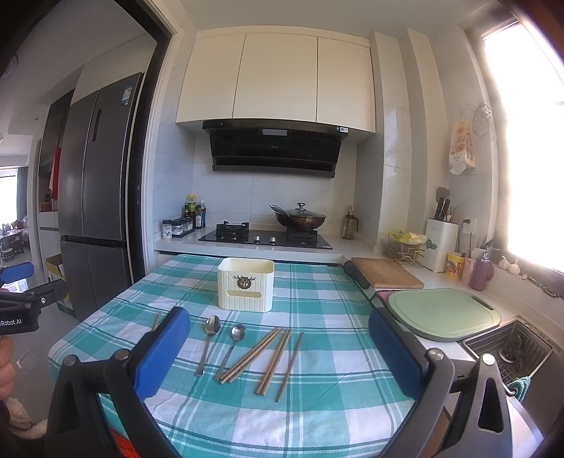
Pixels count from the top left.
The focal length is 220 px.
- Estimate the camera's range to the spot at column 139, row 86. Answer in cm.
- 81.1 centimetres
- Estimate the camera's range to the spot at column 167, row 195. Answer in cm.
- 119.8 centimetres
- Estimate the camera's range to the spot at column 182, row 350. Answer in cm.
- 41.0 centimetres
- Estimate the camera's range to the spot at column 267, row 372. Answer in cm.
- 37.6 centimetres
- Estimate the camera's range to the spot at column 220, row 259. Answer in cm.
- 105.1 centimetres
